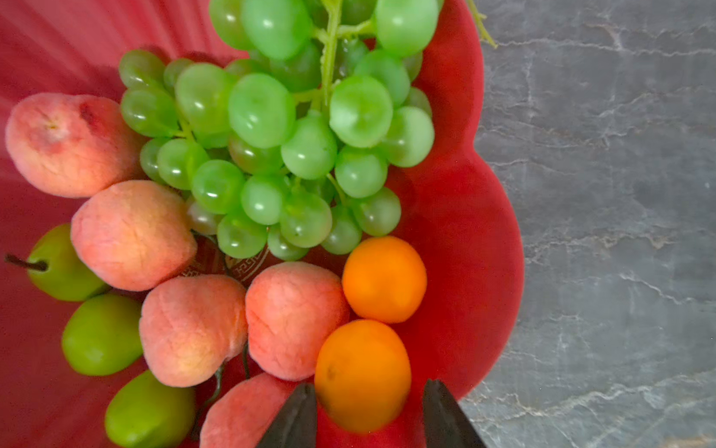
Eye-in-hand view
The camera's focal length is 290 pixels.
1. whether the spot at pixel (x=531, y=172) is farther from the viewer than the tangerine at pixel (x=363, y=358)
yes
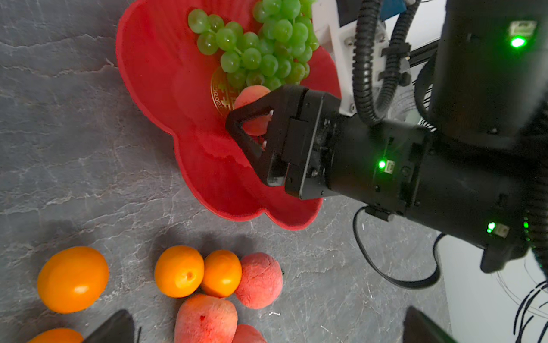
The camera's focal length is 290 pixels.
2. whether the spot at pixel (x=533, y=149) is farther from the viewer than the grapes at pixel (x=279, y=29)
no
